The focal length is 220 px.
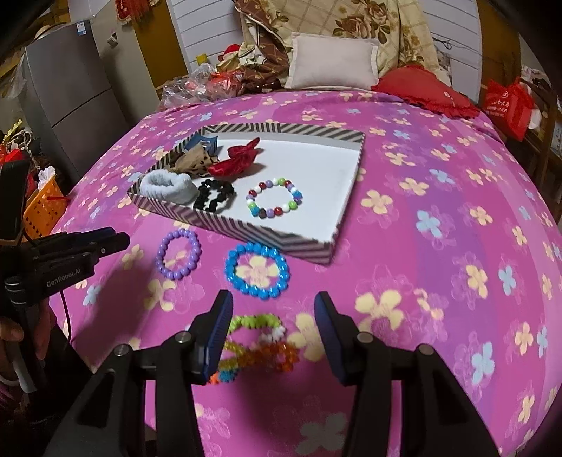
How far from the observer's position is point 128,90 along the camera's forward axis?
1132 mm

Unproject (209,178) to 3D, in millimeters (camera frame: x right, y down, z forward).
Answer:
(-98, -98, 320)

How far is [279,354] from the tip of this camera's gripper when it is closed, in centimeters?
5.2

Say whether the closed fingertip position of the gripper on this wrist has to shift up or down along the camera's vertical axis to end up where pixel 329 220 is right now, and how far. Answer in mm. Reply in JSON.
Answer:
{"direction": "up", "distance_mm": 58}

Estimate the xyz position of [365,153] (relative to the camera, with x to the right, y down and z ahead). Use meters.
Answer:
(0.153, -0.141, 0.303)

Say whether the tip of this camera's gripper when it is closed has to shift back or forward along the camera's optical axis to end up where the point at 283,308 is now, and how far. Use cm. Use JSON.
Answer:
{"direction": "forward", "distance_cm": 4.8}

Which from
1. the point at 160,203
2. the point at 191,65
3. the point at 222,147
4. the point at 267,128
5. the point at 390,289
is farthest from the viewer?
the point at 191,65

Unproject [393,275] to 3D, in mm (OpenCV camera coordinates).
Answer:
(113, 32, 174)

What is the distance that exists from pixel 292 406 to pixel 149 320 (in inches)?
6.31

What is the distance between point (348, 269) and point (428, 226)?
0.116 metres

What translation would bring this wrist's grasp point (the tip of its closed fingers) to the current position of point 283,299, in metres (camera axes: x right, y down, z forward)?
(0.010, 0.015, 0.052)

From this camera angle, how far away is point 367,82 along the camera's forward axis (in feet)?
2.072

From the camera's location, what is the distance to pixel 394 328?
0.475 feet

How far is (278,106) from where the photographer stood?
0.474 metres

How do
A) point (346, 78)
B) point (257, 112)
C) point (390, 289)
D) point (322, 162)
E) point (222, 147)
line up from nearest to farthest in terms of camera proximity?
point (390, 289), point (322, 162), point (222, 147), point (257, 112), point (346, 78)

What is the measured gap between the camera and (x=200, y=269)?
0.218 m

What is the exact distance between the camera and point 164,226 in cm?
27.3

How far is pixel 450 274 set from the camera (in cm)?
15.8

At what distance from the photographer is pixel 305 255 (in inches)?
7.62

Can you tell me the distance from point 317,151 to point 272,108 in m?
0.263

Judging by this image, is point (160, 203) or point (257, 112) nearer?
point (160, 203)

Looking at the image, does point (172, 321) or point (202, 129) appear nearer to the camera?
point (172, 321)

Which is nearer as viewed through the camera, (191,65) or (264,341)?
(264,341)

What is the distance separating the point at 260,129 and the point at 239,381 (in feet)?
1.252

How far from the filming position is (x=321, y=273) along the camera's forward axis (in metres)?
0.191

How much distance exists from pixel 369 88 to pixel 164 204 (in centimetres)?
87.0

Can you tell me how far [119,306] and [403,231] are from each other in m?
0.338
